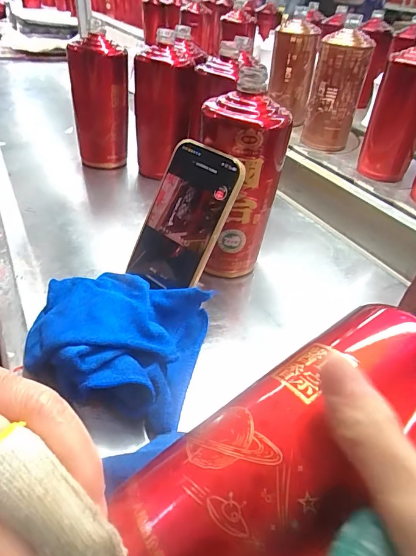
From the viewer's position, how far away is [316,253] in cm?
46.7

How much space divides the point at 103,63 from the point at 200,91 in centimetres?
13.7

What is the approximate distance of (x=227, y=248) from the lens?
0.386 metres

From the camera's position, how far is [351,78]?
1.918ft

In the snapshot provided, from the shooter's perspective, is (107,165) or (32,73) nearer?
(107,165)

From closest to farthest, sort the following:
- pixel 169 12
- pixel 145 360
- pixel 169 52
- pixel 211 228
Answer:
1. pixel 145 360
2. pixel 211 228
3. pixel 169 52
4. pixel 169 12

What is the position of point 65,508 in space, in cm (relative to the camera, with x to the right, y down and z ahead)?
(-4.5, 7.3, 12.0)

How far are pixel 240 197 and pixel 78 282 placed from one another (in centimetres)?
16.7

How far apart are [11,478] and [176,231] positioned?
25.2cm

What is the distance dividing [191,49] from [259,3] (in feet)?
1.924

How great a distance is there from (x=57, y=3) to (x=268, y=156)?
2051 millimetres

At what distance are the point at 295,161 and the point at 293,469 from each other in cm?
54.1

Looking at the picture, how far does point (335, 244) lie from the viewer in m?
0.496

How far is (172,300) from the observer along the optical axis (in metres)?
0.333

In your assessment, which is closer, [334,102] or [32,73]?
[334,102]

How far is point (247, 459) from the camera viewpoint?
0.144 metres

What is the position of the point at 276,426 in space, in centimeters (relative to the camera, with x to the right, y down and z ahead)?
(2.7, 5.9, 15.0)

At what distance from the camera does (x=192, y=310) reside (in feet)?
1.102

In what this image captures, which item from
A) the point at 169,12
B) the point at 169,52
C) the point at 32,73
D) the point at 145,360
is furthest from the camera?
the point at 32,73

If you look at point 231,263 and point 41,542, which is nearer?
point 41,542

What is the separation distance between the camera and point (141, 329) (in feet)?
0.958

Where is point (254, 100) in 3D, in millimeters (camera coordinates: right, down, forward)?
(39, -151, 321)

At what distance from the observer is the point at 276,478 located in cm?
13.8
